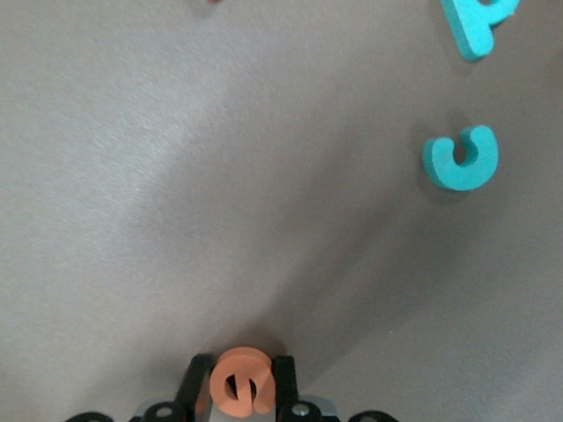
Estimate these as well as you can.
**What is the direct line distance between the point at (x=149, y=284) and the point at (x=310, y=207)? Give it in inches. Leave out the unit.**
2.6

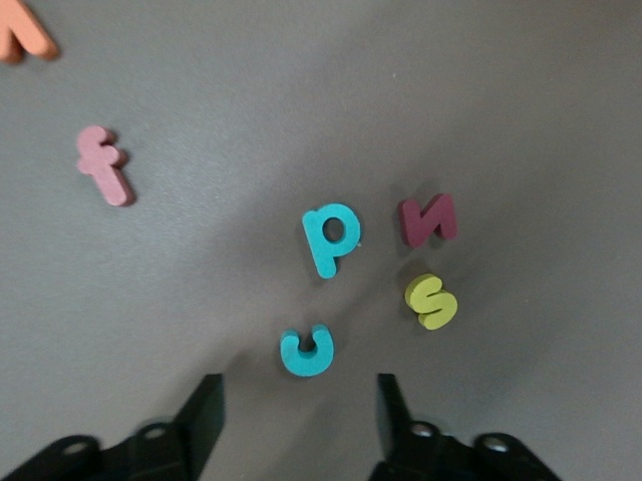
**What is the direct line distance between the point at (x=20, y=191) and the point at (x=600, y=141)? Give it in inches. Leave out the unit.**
10.7

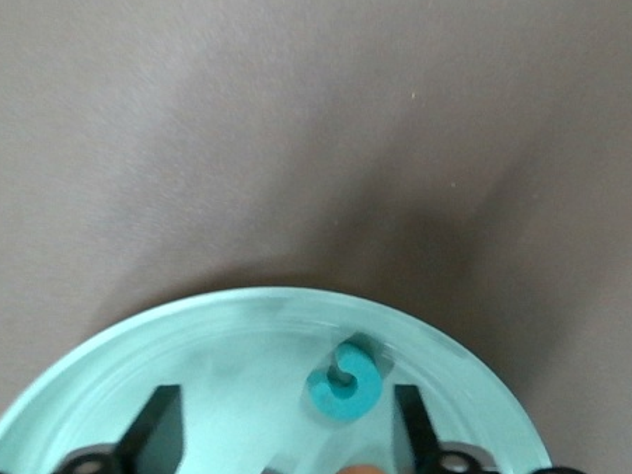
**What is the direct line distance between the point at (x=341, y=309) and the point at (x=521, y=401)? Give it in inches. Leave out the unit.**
3.3

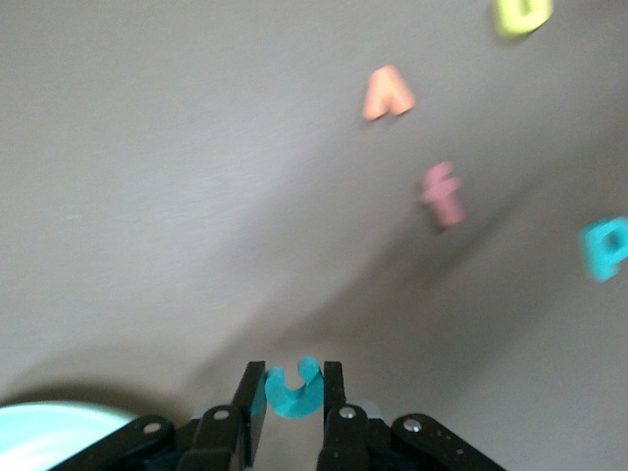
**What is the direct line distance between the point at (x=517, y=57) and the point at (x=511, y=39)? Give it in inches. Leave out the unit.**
0.4

